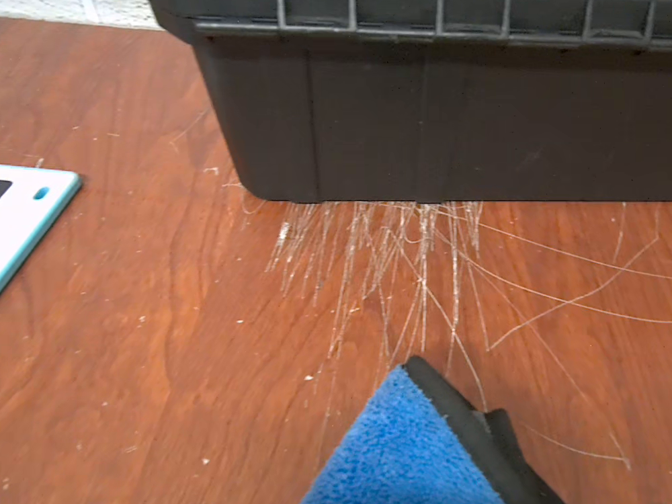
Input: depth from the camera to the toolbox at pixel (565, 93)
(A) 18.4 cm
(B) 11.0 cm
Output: A
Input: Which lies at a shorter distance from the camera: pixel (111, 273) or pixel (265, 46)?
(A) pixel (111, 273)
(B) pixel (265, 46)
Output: B
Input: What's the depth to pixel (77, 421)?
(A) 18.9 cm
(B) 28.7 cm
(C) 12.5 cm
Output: A
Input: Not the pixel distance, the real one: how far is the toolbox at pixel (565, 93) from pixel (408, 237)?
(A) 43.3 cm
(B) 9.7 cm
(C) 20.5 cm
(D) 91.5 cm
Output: B
